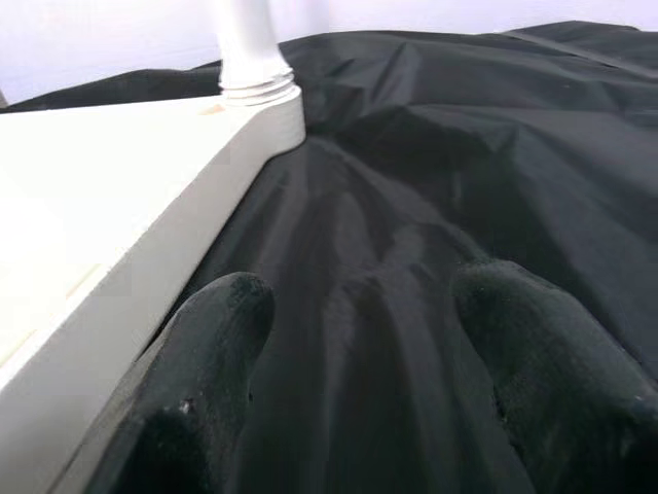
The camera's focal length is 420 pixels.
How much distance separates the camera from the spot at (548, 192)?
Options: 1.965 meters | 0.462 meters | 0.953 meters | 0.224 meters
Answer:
0.224 meters
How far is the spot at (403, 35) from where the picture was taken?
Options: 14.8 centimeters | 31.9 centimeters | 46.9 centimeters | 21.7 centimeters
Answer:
46.9 centimeters
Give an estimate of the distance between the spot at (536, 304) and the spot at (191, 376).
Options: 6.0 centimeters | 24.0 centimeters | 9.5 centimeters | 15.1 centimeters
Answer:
6.0 centimeters
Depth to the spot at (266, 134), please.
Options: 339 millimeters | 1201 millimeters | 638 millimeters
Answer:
339 millimeters
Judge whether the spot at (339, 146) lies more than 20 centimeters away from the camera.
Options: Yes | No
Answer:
Yes
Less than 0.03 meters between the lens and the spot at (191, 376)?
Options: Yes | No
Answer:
No
